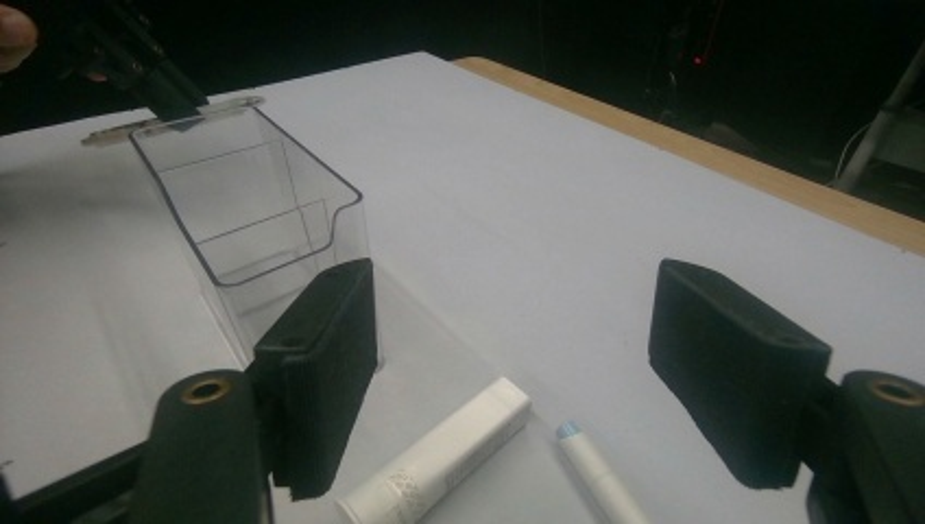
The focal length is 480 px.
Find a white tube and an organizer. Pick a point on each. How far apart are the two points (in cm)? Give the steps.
White tube: pixel (437, 453), depth: about 18.7 cm
Organizer: pixel (251, 206), depth: about 25.4 cm
Gap in the image plane: about 14.7 cm
Depth gap = 25.4 - 18.7 = 6.7 cm
Total distance = sqrt(gap in the image plane^2 + depth gap^2) = sqrt(14.7^2 + 6.7^2) = 16.2 cm
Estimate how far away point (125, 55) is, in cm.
31.7
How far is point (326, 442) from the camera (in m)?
0.069
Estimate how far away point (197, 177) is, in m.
0.224
